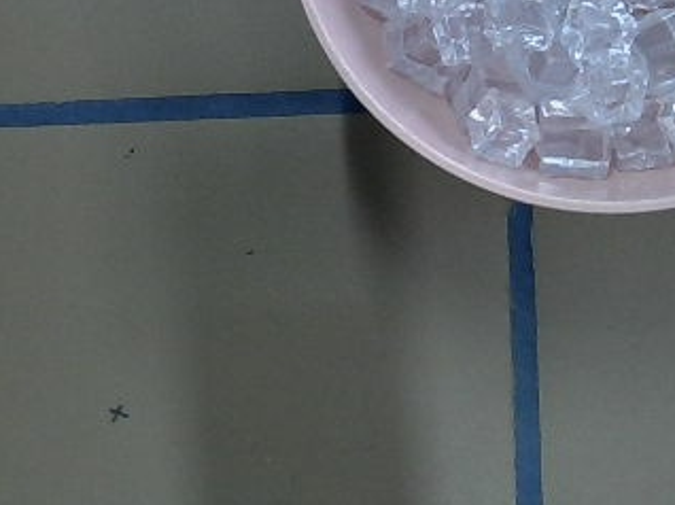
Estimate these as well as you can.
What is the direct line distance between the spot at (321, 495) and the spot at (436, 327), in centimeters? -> Close to 8.2 centimeters.
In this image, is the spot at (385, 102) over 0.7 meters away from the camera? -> no
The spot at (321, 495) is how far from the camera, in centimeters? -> 40.6 centimeters.
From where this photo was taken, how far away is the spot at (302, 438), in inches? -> 16.0 inches or so.
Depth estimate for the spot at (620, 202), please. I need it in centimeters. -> About 29.3 centimeters.
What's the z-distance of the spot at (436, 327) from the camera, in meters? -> It's roughly 0.396 meters from the lens.
